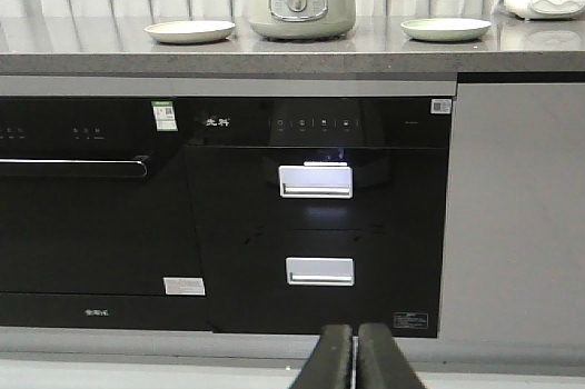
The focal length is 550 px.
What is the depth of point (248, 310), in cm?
141.3
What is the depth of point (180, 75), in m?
1.136
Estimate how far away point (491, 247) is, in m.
1.276
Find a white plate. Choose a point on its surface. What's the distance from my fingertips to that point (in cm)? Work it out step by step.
Where the fingertips would meet: pixel (355, 366), depth ≈ 12.0 cm
White plate: pixel (473, 31), depth ≈ 114.3 cm
Ahead = object depth − fingertip depth = 114.3 − 12.0 = 102.3 cm
Right of the fingertips ≈ 24.3 cm
Down from the fingertips ≈ -43.8 cm
Distance = √(ahead² + right² + down²) = √(102.3² + 24.3² + (-43.8)²) = 113.9 cm
